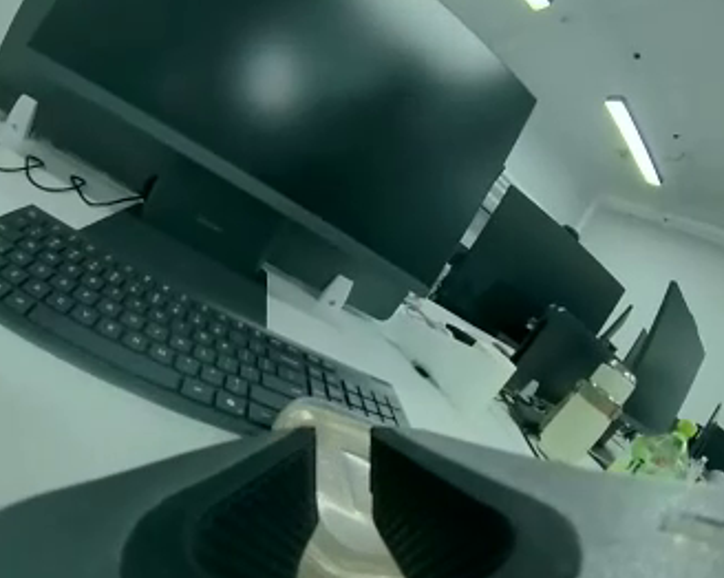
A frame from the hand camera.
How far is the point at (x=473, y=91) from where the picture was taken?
About 34.0 cm.
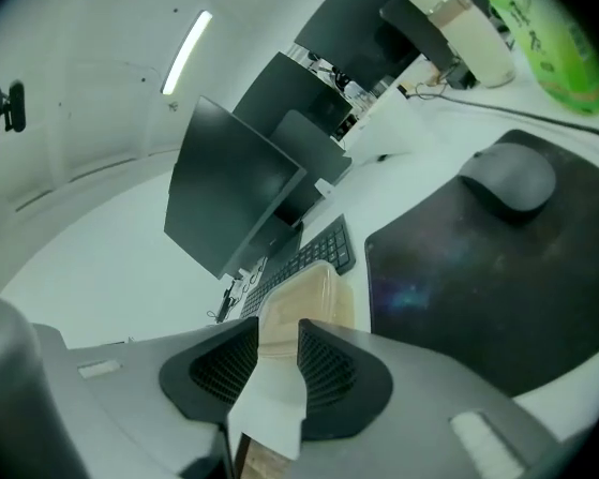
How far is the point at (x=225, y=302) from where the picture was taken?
About 69.2 cm.
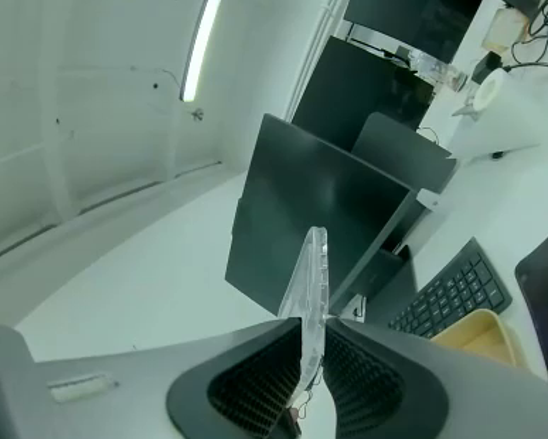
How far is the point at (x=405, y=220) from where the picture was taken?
About 46.7 cm.
